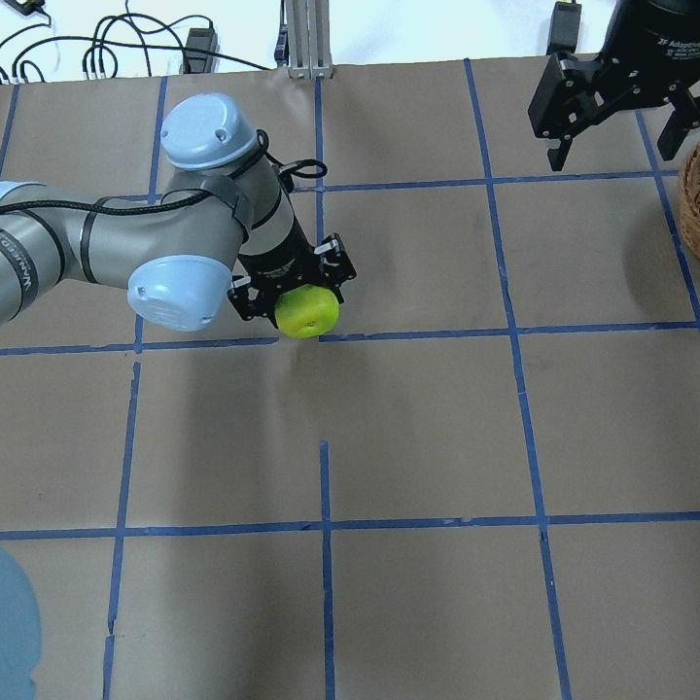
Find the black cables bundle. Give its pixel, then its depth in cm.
(98, 49), 118.5 cm
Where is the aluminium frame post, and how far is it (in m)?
(308, 20), 0.967 m
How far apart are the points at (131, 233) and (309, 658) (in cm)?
47.9
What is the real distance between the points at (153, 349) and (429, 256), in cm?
39.2
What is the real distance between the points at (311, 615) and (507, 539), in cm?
23.6
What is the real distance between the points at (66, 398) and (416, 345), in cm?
45.3
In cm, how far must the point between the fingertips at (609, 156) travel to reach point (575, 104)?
6.9
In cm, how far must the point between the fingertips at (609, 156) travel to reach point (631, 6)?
16.0
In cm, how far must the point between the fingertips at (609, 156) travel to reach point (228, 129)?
31.8
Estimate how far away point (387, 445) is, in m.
0.82
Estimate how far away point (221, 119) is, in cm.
55.9
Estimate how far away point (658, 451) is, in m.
0.80
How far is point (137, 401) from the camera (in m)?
0.86
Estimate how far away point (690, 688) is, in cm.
69.8
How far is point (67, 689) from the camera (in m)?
0.73
